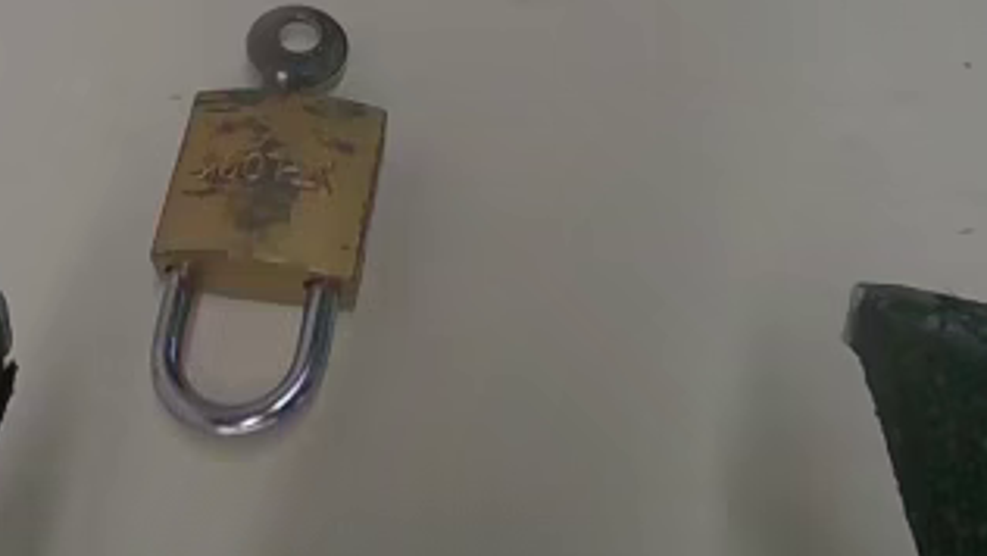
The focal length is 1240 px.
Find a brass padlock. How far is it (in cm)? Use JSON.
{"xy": [270, 198], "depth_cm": 14.1}
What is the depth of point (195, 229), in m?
0.141
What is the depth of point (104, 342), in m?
0.144
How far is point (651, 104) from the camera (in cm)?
15.1
